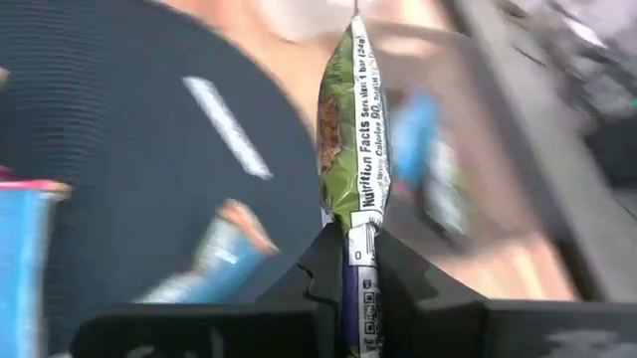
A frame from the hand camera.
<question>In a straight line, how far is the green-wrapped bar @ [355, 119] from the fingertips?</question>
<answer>about 39 millimetres</answer>
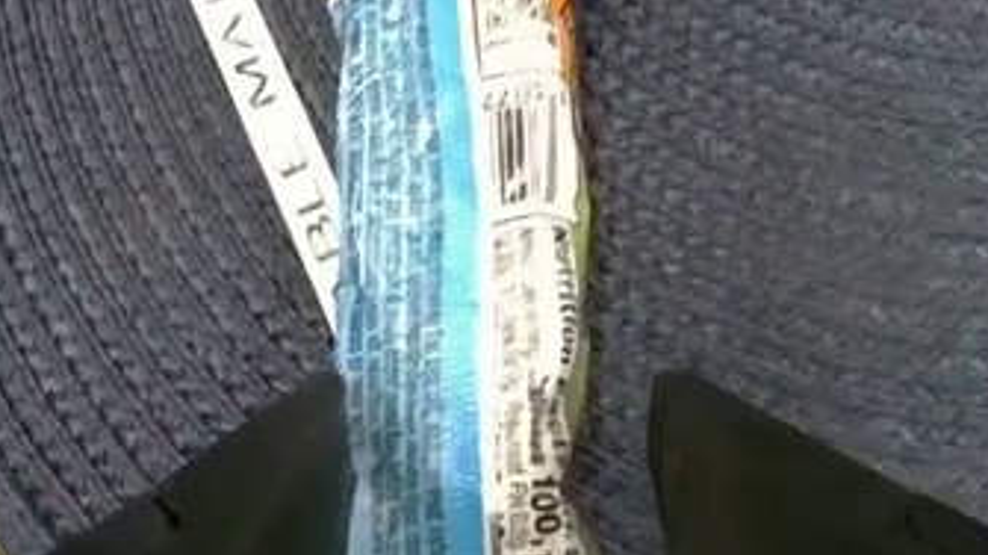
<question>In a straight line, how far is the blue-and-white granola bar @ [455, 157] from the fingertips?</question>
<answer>about 40 millimetres</answer>
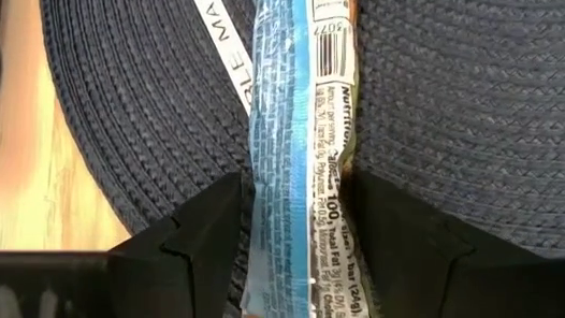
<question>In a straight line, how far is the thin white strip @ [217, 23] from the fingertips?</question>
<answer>about 69 millimetres</answer>
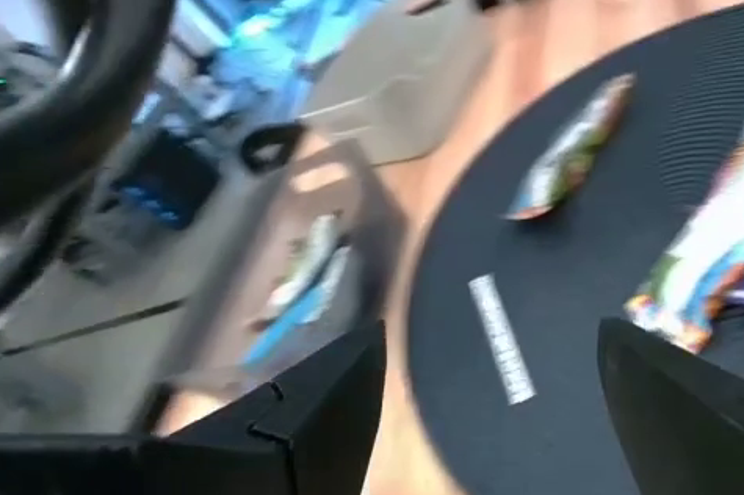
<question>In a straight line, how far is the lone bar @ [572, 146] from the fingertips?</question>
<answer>about 265 millimetres</answer>
